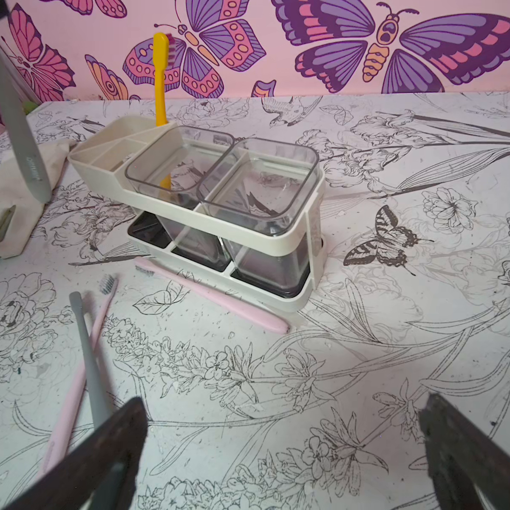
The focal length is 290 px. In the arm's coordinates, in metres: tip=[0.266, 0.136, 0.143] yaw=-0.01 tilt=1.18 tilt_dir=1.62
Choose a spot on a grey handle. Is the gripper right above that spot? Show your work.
Grey handle: at (15, 128)
Spot straight below the gripper: (315, 467)
Error right in the picture: about -0.161 m
Error up in the picture: about 0.143 m
Picture right, in the arm's axes = (cos(yaw), sin(yaw)) = (cos(-0.01), sin(-0.01)) = (1.000, -0.010)
Picture up, in the arm's axes = (-sin(yaw), cos(yaw)) = (0.010, 1.000)
Move = error right * picture right + error up * picture up = -0.161 * (1.000, -0.010) + 0.143 * (0.010, 1.000) = (-0.160, 0.145) m
New position = tip + move = (0.266, 0.136) + (-0.160, 0.145) = (0.106, 0.281) m
Distance to move = sqrt((-0.160)^2 + 0.145^2) = 0.216 m
Lined up (within 0.02 m)? 0.216 >= 0.02, so no
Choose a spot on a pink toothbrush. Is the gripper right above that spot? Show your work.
Pink toothbrush: at (213, 295)
Spot straight below the gripper: (315, 467)
Error right in the picture: about -0.089 m
Error up in the picture: about 0.126 m
Picture right, in the arm's axes = (cos(yaw), sin(yaw)) = (cos(-0.01), sin(-0.01)) = (1.000, -0.010)
Picture up, in the arm's axes = (-sin(yaw), cos(yaw)) = (0.010, 1.000)
Move = error right * picture right + error up * picture up = -0.089 * (1.000, -0.010) + 0.126 * (0.010, 1.000) = (-0.088, 0.127) m
New position = tip + move = (0.266, 0.136) + (-0.088, 0.127) = (0.178, 0.263) m
Distance to move = sqrt((-0.088)^2 + 0.127^2) = 0.155 m
Lined up (within 0.02 m)? 0.155 >= 0.02, so no
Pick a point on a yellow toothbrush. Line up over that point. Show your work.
Yellow toothbrush: at (160, 75)
Spot straight below the gripper: (315, 467)
Error right in the picture: about -0.103 m
Error up in the picture: about 0.241 m
Picture right, in the arm's axes = (cos(yaw), sin(yaw)) = (cos(-0.01), sin(-0.01)) = (1.000, -0.010)
Picture up, in the arm's axes = (-sin(yaw), cos(yaw)) = (0.010, 1.000)
Move = error right * picture right + error up * picture up = -0.103 * (1.000, -0.010) + 0.241 * (0.010, 1.000) = (-0.101, 0.242) m
New position = tip + move = (0.266, 0.136) + (-0.101, 0.242) = (0.165, 0.378) m
Distance to move = sqrt((-0.101)^2 + 0.242^2) = 0.262 m
Already lined up (within 0.02 m)? 0.262 >= 0.02, so no
